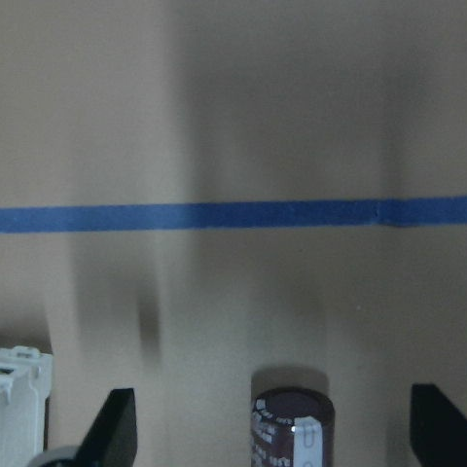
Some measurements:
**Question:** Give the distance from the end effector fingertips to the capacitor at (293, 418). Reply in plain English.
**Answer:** Measured from the fingertips, the capacitor at (293, 418) is 1.1 centimetres away.

